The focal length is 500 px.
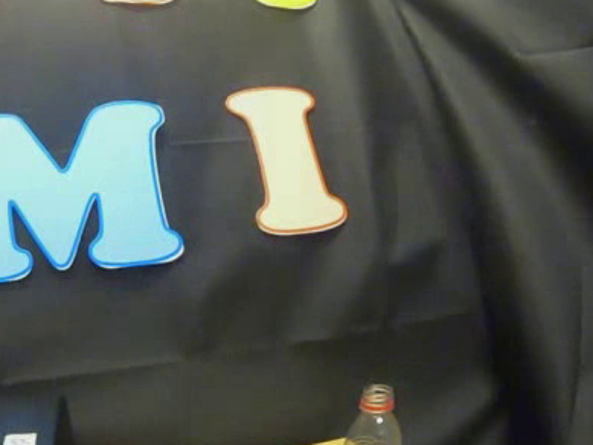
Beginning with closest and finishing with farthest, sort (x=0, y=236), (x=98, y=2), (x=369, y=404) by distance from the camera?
(x=369, y=404)
(x=0, y=236)
(x=98, y=2)

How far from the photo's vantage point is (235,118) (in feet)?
2.66

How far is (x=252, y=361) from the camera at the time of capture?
72.5 centimetres

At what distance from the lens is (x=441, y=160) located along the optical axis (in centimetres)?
96.2

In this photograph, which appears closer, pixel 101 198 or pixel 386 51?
pixel 101 198

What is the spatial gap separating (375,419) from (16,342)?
1.664ft

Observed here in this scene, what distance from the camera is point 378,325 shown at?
825 mm

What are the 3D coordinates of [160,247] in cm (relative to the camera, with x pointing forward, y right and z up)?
(70.4, -20.0, -4.2)

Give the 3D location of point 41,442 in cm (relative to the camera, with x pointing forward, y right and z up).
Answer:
(33.2, -20.4, -21.1)

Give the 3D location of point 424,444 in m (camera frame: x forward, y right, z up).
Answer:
(0.813, 0.274, -0.427)

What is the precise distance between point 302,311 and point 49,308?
392 millimetres

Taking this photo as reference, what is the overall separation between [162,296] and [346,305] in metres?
0.31

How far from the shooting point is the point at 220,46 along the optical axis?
0.84 metres

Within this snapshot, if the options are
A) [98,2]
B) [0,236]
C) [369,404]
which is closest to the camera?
[369,404]

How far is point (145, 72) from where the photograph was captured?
30.25 inches

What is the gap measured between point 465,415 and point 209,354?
53.4 centimetres

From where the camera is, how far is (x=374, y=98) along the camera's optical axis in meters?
0.95

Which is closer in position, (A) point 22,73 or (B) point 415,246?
(A) point 22,73

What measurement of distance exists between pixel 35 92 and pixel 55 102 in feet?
0.13

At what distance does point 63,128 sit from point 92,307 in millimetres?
319

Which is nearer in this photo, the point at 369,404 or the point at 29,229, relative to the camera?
the point at 369,404

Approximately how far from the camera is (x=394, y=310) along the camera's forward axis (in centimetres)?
84.3

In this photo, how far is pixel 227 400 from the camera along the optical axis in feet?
2.29
